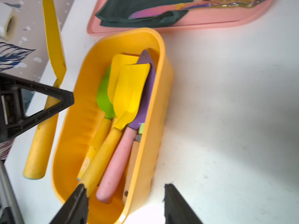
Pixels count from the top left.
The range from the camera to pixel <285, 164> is seventeen centimetres.
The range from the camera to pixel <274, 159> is seventeen centimetres.
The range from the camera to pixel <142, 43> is twenty-three centimetres.
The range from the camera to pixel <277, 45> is twenty centimetres.
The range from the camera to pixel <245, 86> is twenty centimetres.
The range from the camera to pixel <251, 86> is twenty centimetres.
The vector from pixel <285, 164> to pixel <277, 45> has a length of twelve centimetres.
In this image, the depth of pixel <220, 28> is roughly twenty-three centimetres.
